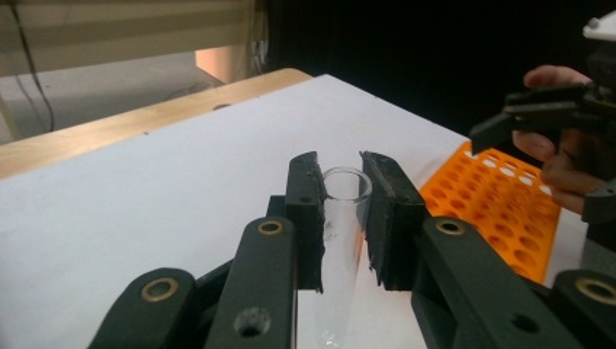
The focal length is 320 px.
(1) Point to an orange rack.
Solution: (509, 202)
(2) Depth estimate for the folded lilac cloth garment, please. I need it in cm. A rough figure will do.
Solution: I don't see any folded lilac cloth garment in this image.
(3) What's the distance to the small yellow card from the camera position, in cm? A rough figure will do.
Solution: I'd need a view that shows the small yellow card, and this one doesn't.
